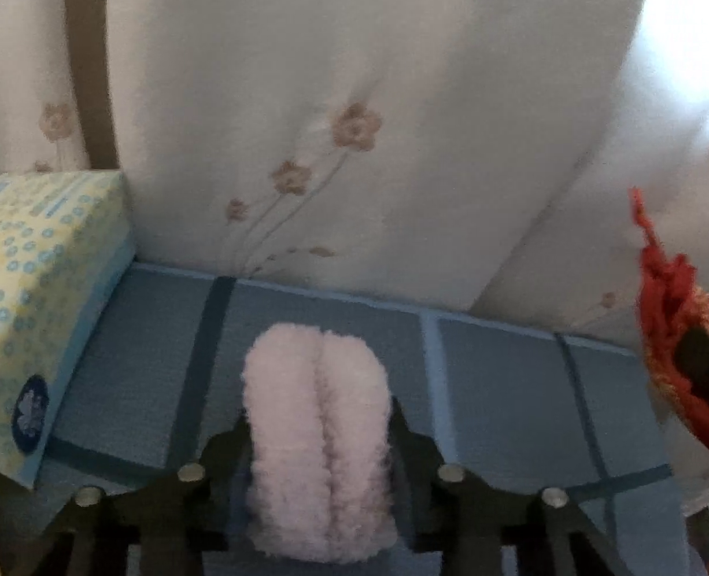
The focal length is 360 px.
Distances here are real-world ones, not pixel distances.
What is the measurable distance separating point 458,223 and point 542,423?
110 millimetres

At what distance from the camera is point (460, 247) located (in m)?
0.160

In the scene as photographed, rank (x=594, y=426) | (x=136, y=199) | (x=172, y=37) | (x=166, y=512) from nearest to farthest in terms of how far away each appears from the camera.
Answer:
(x=166, y=512)
(x=172, y=37)
(x=136, y=199)
(x=594, y=426)

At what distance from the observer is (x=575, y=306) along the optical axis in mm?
198

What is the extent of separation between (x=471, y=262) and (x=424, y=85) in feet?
0.298

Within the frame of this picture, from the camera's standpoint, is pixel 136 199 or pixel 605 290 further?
pixel 605 290

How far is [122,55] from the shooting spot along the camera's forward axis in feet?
0.287

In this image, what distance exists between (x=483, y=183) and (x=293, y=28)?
91 millimetres

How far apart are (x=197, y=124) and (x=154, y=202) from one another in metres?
0.045

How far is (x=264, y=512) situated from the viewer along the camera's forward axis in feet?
0.241

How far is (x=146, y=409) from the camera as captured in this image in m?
0.109

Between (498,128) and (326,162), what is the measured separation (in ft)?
0.218

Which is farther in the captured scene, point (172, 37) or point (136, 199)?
point (136, 199)

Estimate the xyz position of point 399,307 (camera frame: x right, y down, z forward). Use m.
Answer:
(0.024, 0.010, 0.184)

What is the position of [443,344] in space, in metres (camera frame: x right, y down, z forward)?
(0.045, 0.028, 0.174)

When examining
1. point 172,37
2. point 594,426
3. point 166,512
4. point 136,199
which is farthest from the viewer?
point 594,426

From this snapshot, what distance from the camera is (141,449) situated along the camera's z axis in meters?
0.098

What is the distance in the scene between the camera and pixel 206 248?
16.0cm

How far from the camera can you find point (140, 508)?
0.057m

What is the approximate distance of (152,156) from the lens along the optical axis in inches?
4.81

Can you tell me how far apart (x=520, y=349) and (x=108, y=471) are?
0.211m

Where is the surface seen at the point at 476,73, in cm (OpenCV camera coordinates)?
(4.2, -7.2, 9.8)

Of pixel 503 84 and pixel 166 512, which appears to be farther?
pixel 503 84
